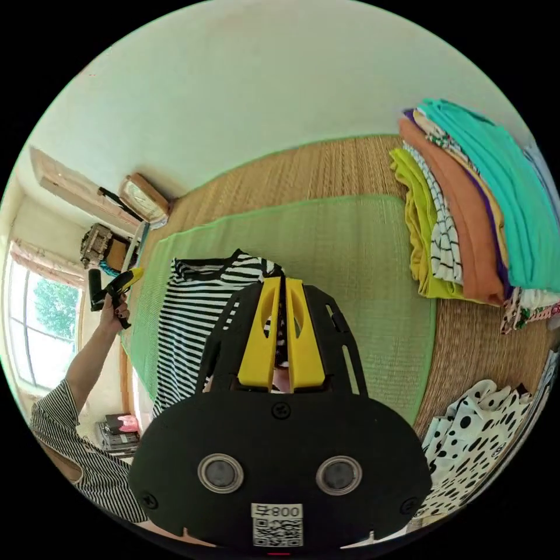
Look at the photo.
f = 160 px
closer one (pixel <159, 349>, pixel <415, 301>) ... pixel <415, 301>
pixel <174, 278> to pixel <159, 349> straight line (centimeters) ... 25
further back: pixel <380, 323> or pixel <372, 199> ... pixel <372, 199>
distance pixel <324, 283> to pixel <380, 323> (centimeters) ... 11
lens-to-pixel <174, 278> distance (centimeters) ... 47
